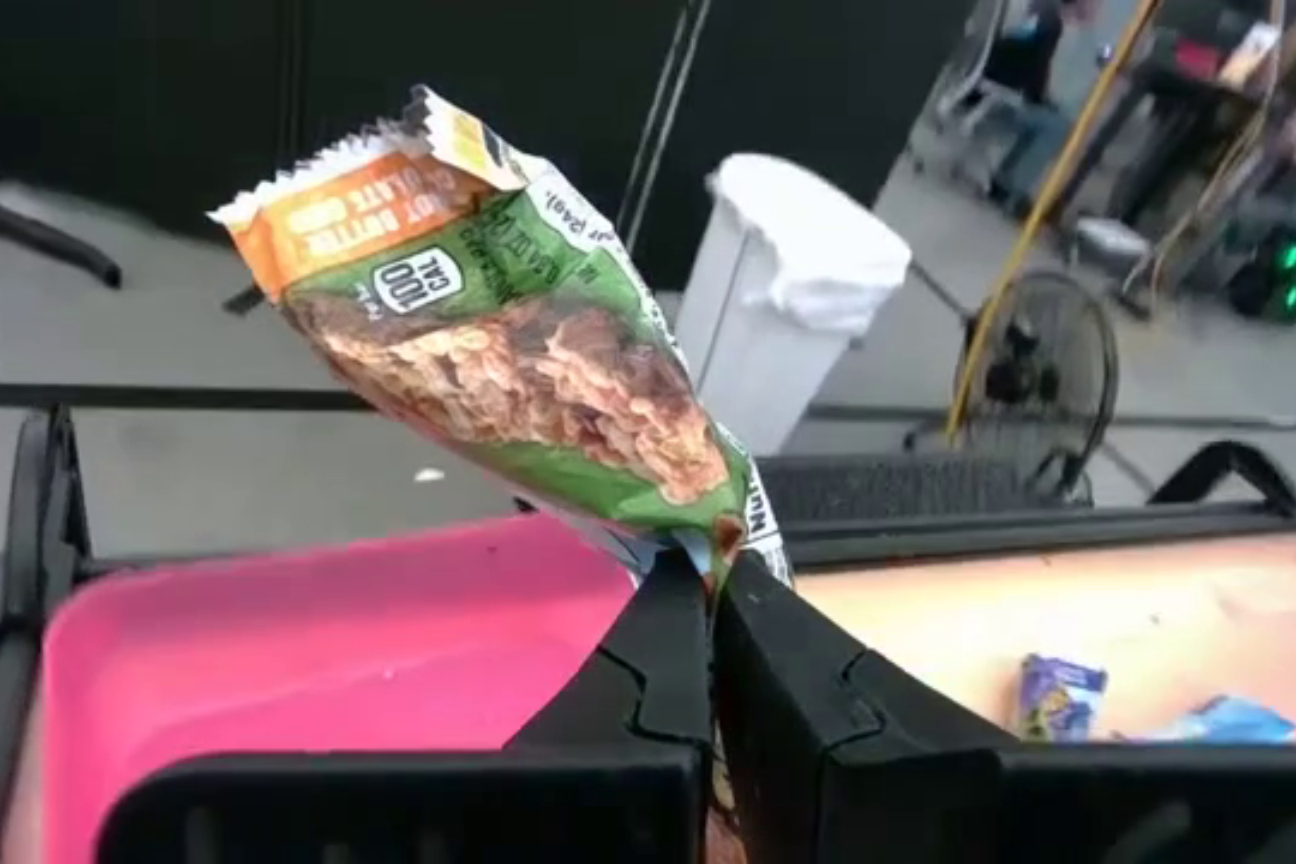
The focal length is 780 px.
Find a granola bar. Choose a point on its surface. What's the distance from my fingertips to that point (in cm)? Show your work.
Where the fingertips would meet: pixel (695, 576), depth ≈ 11.0 cm
Granola bar: pixel (498, 325), depth ≈ 9.8 cm
Forward = object depth - fingertip depth = 9.8 - 11.0 = -1.2 cm
Right of the fingertips ≈ -2.6 cm
Down from the fingertips ≈ -3.4 cm
Distance = √(forward² + right² + down²) = √((-1.2)² + (-2.6)² + (-3.4)²) = 4.4 cm
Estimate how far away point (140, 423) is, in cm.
152.6
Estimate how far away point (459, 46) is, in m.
1.744
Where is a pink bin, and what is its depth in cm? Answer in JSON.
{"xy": [306, 661], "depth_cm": 28.1}
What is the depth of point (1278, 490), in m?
0.584
